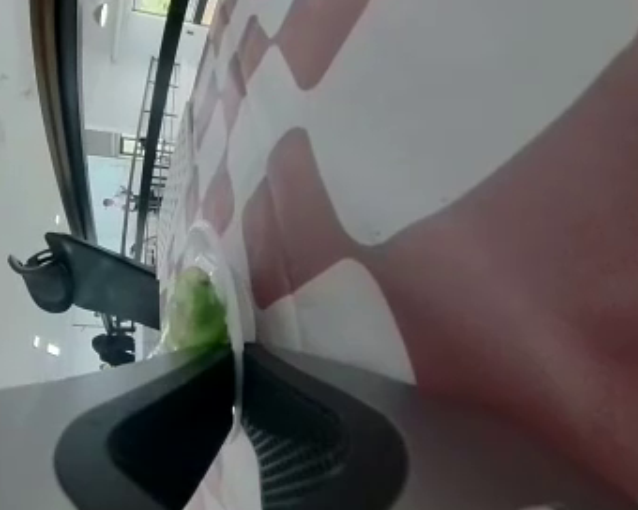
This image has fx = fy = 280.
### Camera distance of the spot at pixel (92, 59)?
around 3.498 meters

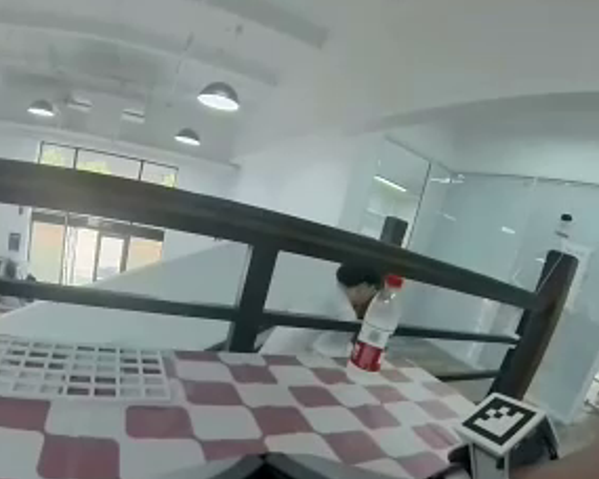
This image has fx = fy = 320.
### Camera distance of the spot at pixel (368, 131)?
around 3.590 meters

